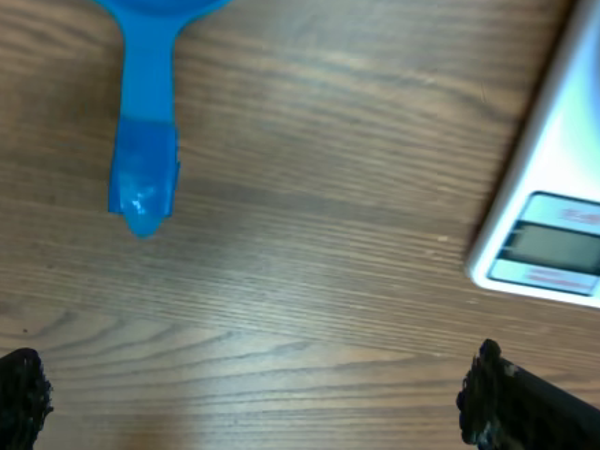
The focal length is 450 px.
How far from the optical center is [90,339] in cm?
25.7

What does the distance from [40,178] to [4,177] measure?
0.018m

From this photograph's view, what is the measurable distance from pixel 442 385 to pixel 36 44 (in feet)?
1.002

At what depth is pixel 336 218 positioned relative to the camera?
24.7 cm

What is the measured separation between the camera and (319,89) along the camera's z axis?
0.219 meters

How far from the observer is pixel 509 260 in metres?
0.251

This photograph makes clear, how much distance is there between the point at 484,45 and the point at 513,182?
6.9cm

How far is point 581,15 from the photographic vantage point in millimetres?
209

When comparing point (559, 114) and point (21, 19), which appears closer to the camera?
point (21, 19)

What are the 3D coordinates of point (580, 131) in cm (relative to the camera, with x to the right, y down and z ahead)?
(13.3, -4.4, 22.0)

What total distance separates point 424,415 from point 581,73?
0.225 meters

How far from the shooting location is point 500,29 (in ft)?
0.721

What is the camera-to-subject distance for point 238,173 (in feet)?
0.754

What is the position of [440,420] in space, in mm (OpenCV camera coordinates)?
(96, 134, 313)

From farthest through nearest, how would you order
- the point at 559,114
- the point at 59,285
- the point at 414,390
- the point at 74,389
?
the point at 414,390 > the point at 74,389 > the point at 59,285 > the point at 559,114

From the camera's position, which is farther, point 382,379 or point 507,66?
point 382,379

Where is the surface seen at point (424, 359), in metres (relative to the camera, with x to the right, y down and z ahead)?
(0.079, 0.085, 0.290)

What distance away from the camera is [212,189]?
9.11 inches

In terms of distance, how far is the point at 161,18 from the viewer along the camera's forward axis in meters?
0.155

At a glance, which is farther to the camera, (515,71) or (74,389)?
(74,389)

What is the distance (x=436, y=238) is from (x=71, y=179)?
0.660 feet

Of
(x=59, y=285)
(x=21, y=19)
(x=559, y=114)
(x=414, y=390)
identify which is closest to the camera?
(x=21, y=19)

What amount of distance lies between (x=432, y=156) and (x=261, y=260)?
0.108 meters
